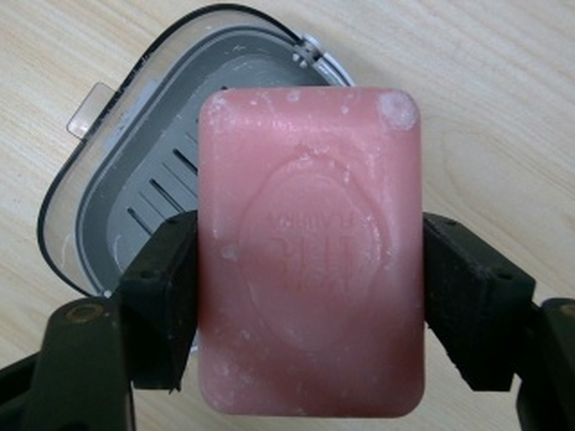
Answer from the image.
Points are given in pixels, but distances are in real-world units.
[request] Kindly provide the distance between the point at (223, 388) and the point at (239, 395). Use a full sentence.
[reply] A string stretched from the point at (223, 388) to the point at (239, 395) would measure 0.4 cm.
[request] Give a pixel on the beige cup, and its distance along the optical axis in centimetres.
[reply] This image doesn't seem to have a beige cup in it.
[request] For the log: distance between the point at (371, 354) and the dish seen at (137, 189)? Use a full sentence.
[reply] The direct distance between the point at (371, 354) and the dish seen at (137, 189) works out to 12.1 cm.
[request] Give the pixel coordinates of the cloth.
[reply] This photo doesn't show any cloth.
